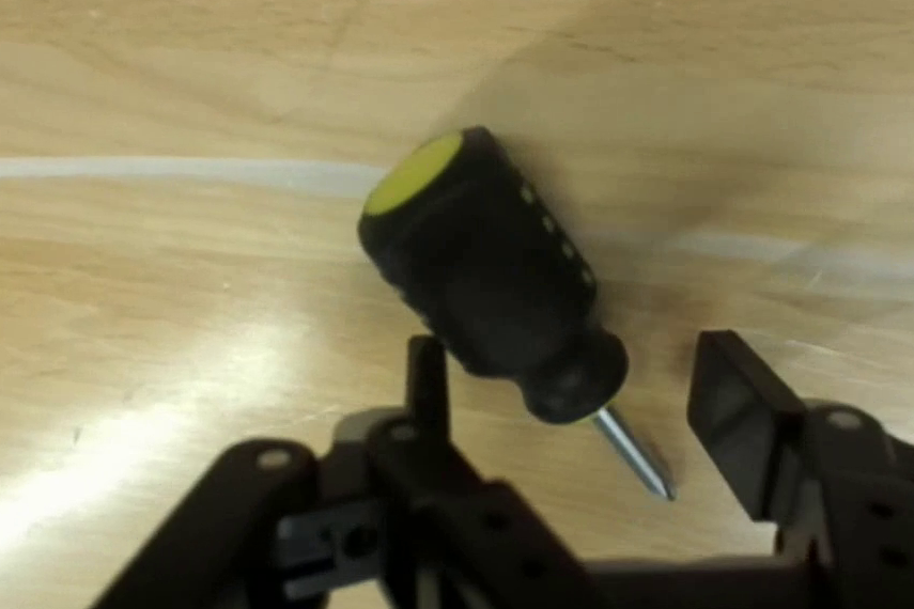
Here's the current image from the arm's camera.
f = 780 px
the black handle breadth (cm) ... 3.3
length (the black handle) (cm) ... 6.6
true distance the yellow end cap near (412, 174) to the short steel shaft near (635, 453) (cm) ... 8.4
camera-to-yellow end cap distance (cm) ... 15.5
